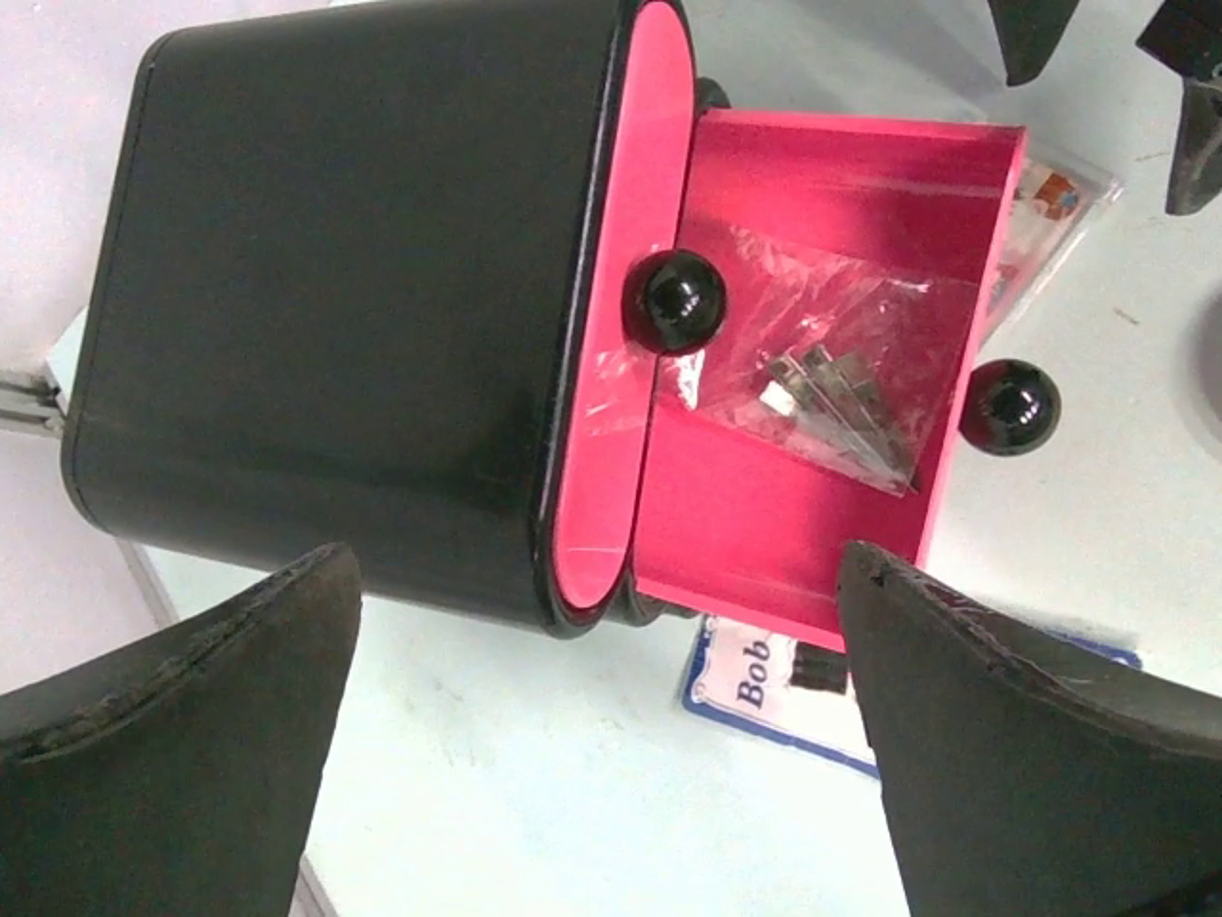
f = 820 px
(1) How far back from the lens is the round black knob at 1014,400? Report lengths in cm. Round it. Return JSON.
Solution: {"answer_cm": 25}
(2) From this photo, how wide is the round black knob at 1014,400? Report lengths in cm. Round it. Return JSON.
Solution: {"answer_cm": 3}
